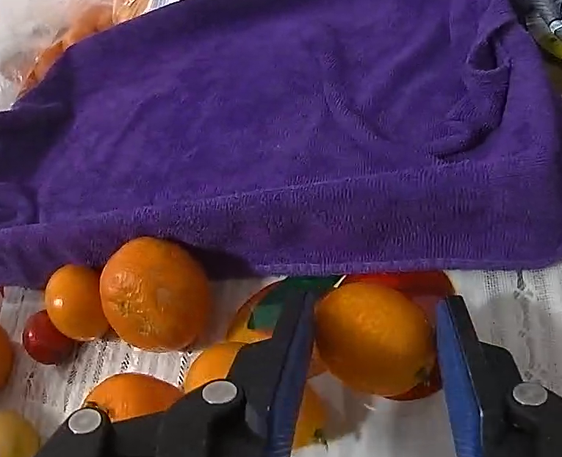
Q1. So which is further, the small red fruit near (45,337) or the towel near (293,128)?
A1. The towel.

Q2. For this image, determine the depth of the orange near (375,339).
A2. 101 mm.

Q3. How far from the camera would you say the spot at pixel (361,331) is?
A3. 103 mm.

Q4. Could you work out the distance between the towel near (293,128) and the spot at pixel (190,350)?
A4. 112 mm.

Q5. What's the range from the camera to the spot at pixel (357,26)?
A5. 248 mm.

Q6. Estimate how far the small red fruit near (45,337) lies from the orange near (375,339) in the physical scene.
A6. 153 mm.

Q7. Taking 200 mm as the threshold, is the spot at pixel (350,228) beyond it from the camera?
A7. Nope.

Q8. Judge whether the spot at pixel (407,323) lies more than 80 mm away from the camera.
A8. Yep.

